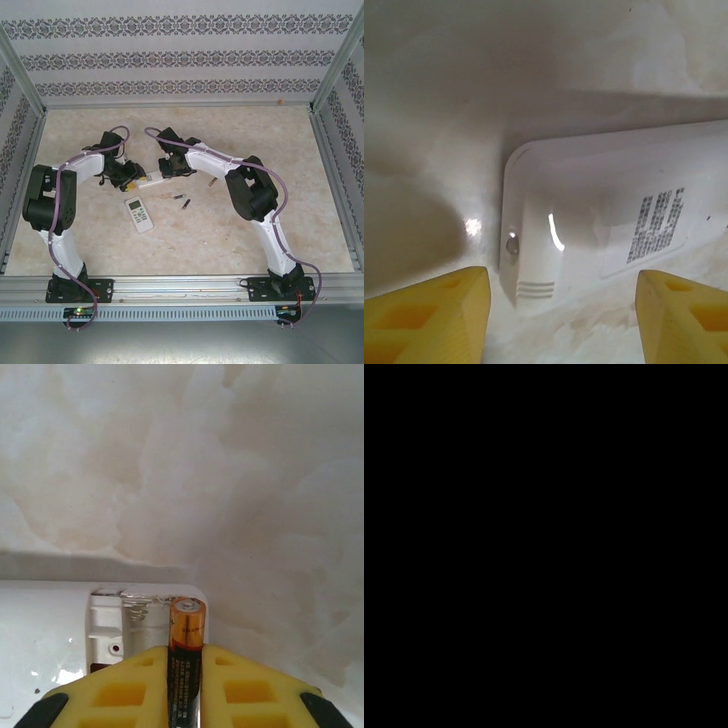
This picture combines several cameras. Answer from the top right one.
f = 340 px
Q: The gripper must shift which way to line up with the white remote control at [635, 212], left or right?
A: right
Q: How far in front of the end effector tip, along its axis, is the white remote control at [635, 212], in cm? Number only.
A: 1.6
